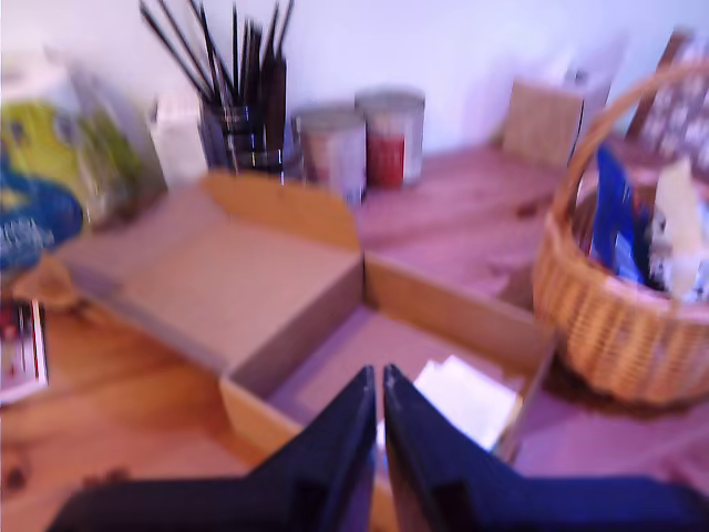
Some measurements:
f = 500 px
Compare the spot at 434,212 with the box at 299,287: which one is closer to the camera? the box at 299,287
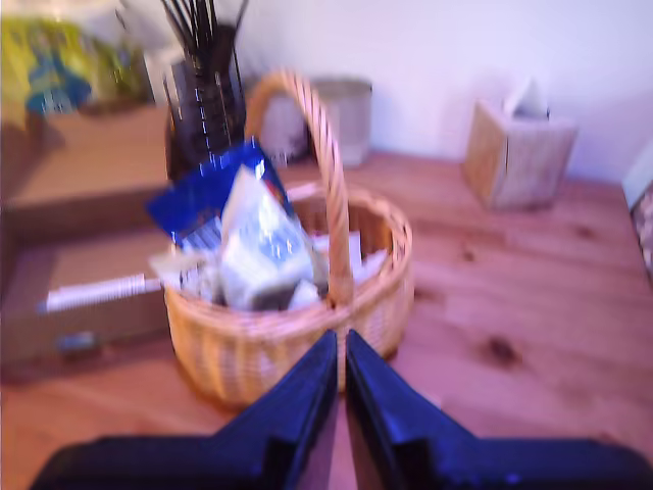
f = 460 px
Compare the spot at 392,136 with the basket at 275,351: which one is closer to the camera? the basket at 275,351
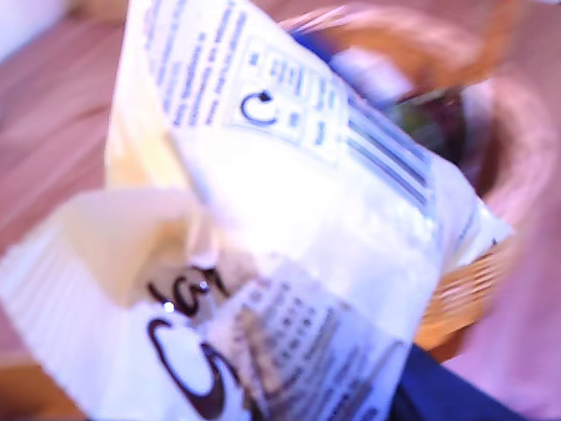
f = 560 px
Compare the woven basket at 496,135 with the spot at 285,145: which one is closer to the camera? the spot at 285,145
